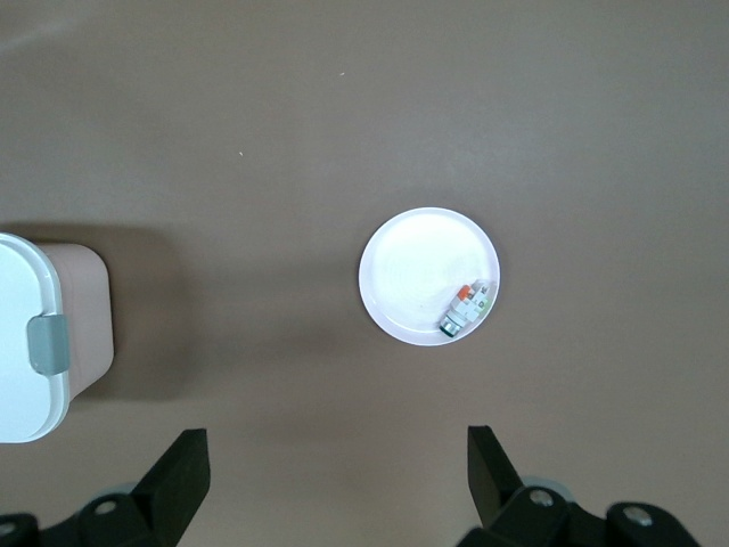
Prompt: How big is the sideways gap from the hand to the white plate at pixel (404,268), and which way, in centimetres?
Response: Right 6.6 centimetres.

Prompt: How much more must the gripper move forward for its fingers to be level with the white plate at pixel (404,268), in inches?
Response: 17.2 inches.

